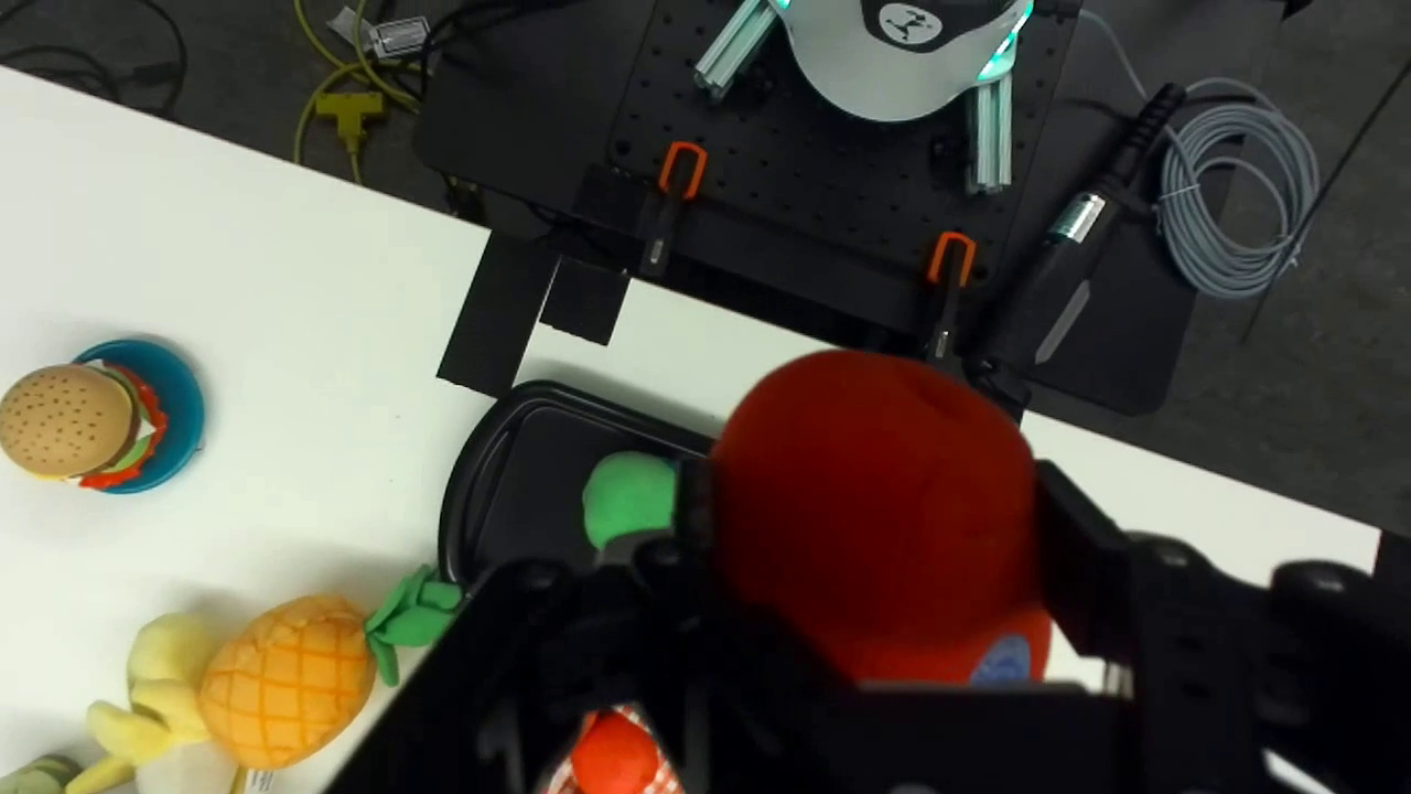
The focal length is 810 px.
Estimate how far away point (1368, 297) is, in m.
1.483
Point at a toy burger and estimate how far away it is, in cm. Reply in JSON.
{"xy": [66, 422], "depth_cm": 47.0}
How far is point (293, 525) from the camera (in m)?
0.536
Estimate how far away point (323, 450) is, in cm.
54.0
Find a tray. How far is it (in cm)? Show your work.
Pixel: (528, 485)
Opposite edges: (442, 577), (620, 407)
Size in the image = √((620 - 442)² + (577 - 407)²) = 246 px
Actual size ≈ 15.6 cm
Distance = focal length × actual size / size in the image = 810 × 15.6 / 246 = 51.4 cm
